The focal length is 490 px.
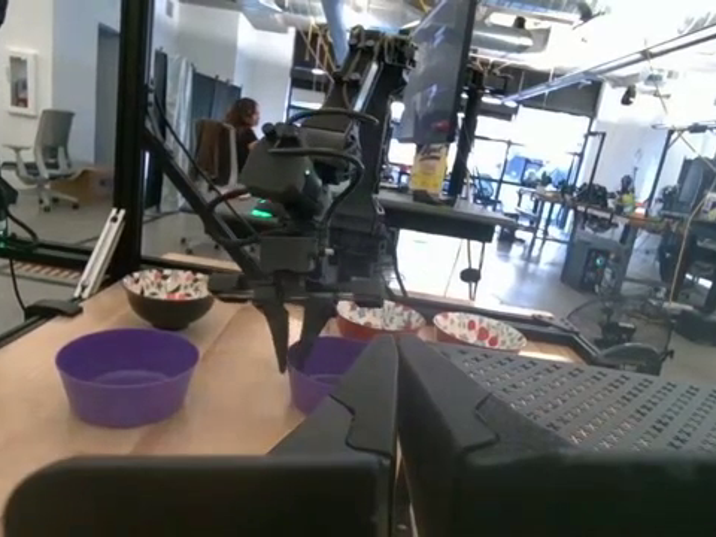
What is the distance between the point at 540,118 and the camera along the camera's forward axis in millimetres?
4542

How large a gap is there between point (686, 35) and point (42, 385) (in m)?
4.784

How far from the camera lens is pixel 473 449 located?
60 mm

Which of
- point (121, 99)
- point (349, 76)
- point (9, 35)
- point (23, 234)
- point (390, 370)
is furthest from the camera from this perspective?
point (9, 35)

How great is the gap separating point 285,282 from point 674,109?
16.854 feet

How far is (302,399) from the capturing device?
45.9 cm

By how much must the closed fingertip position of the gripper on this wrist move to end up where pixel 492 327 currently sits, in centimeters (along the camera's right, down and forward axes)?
(17.7, 6.2, 56.0)

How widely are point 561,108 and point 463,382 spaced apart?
5.055 metres

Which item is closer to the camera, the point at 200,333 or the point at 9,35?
the point at 200,333

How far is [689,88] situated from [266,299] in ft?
17.174

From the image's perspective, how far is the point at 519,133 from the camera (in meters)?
4.586

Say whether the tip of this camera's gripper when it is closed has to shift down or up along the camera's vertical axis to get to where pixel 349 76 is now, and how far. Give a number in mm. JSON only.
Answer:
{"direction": "up", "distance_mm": 252}

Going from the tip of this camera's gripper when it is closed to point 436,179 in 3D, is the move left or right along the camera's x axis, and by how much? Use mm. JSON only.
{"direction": "right", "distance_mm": 209}

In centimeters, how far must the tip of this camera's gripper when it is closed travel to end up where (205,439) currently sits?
34.7

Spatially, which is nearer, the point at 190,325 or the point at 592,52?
the point at 190,325

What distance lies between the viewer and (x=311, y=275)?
1.556 feet

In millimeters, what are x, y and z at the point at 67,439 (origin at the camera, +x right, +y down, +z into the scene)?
(-227, 134, 371)

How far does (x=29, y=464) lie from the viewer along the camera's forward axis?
1.111ft

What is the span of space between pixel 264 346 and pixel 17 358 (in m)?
0.254

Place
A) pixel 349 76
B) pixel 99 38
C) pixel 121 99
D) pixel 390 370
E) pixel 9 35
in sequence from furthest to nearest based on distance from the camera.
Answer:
1. pixel 99 38
2. pixel 9 35
3. pixel 121 99
4. pixel 349 76
5. pixel 390 370

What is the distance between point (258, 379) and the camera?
51.2cm

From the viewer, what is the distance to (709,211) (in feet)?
13.660

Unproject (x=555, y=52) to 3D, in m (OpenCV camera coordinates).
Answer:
(1.813, -1.978, 4.465)

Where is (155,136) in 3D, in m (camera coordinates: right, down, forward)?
(-0.299, -0.195, 0.710)

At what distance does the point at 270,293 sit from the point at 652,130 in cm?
503.3

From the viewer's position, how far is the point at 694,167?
4328 mm

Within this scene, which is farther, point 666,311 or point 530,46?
point 530,46
